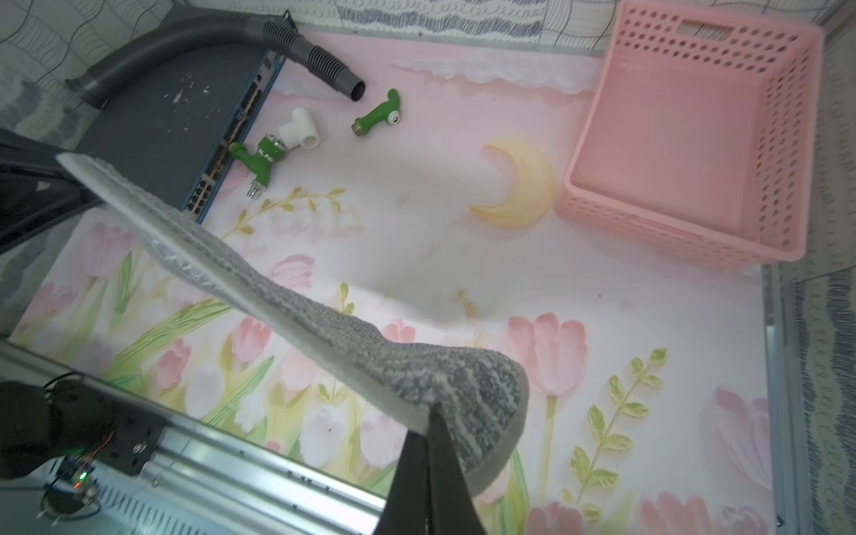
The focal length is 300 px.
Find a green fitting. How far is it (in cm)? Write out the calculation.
Location: (388, 112)
Edges: (360, 135), (400, 100)
Span in the image = √((400 − 360)² + (135 − 100)²) = 53 px
Physical span ≈ 9.5 cm
Depth = focal length × physical span ÷ span in the image = 300 × 9.5 ÷ 53 = 53.8 cm
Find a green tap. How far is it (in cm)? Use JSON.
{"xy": [272, 149], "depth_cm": 52.6}
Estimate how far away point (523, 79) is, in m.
0.55
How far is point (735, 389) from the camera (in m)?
0.37
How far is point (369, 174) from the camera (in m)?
0.53
